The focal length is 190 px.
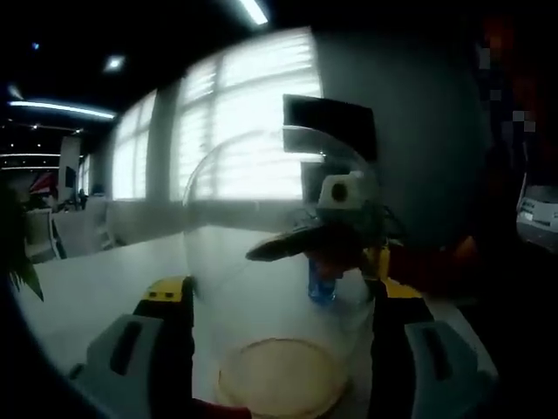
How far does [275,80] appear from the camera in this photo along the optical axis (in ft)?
4.896

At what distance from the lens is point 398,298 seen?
75mm

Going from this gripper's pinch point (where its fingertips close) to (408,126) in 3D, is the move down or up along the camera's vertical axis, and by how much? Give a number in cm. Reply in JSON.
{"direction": "up", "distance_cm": 63.9}

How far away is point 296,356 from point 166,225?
227.0cm

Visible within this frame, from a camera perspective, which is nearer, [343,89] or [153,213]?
[343,89]

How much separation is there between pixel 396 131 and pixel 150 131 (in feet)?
9.919

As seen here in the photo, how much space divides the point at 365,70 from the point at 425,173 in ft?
3.281

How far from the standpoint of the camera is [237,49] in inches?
63.35

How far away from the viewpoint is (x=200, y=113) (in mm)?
1766

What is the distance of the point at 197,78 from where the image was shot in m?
1.791

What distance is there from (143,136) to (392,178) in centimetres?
324.2

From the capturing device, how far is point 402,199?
115.1 centimetres

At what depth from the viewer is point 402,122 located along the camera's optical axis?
3.653 feet

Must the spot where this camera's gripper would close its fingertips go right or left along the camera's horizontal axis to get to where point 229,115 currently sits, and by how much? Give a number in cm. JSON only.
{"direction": "left", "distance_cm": 53.3}

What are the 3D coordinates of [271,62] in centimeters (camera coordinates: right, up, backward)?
(-11.9, 143.3, -149.4)

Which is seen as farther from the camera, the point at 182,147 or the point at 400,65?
the point at 182,147

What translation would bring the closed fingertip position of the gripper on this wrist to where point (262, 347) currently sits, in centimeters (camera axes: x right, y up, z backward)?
(-2.8, -16.7, -8.6)

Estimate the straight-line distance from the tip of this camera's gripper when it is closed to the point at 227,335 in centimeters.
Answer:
23.8

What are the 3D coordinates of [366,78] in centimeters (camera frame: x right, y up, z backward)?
(70.8, 104.3, -118.8)

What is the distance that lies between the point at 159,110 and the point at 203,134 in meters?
1.162

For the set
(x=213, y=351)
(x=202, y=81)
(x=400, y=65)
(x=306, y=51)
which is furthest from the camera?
(x=202, y=81)

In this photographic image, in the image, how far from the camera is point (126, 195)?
2277mm

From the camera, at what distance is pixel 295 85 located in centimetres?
143.2

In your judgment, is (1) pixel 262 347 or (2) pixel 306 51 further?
(2) pixel 306 51

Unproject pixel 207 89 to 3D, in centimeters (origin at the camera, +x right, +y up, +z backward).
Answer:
(-88.1, 131.7, -173.5)

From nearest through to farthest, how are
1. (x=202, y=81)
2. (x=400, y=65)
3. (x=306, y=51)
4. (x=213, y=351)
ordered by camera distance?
(x=213, y=351), (x=400, y=65), (x=306, y=51), (x=202, y=81)

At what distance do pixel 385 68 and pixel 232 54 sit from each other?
171.4 cm
